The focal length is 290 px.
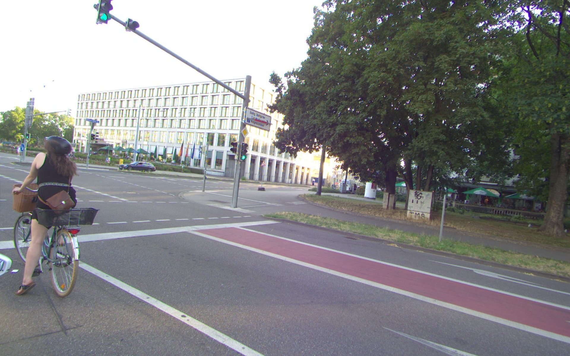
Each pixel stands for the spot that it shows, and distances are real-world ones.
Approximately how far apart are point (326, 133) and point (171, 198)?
894cm

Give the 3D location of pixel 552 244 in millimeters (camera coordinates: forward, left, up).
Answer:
(12571, -11436, -2423)

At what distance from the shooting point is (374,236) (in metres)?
10.4

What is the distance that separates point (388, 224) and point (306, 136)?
21.7 ft

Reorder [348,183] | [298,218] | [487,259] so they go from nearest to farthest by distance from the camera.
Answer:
1. [487,259]
2. [298,218]
3. [348,183]

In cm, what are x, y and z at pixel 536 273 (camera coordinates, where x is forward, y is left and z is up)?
(784, -671, -227)

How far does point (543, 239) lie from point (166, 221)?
15.9m

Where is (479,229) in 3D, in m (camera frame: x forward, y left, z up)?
(14.26, -9.42, -2.04)

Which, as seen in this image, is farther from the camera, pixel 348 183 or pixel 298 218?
pixel 348 183

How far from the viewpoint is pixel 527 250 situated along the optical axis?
11.2m

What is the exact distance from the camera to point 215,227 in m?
8.87

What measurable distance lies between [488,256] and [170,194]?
15.7m

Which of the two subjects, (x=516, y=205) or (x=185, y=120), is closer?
(x=516, y=205)

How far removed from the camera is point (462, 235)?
13107 mm

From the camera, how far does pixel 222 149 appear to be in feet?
234

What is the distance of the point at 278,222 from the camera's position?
11.7m

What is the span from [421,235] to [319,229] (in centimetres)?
438

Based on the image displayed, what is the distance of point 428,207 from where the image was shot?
15456 millimetres

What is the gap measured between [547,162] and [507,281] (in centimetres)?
1228

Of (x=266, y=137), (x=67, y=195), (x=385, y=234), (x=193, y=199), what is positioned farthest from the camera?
(x=266, y=137)

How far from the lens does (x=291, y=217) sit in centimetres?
1288

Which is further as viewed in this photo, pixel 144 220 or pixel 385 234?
pixel 385 234

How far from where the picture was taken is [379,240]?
10029mm
